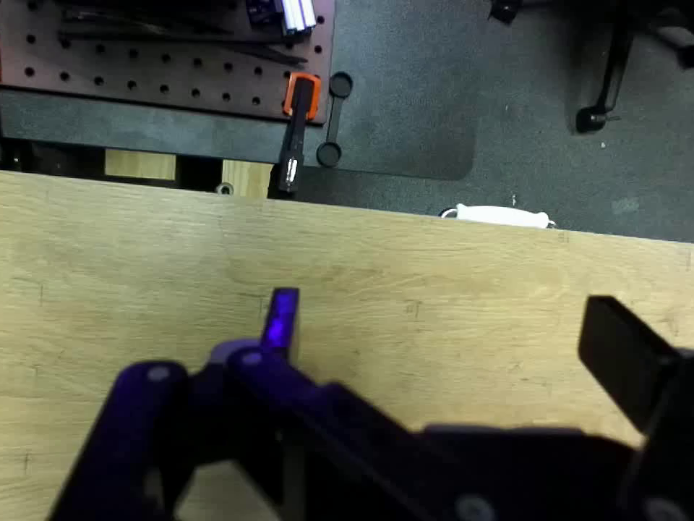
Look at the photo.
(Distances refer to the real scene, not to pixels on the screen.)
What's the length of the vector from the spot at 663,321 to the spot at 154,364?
51.2 cm.

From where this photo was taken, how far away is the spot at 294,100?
45.4 cm.

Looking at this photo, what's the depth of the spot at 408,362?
43.3 cm.

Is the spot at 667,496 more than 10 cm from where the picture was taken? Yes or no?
No.

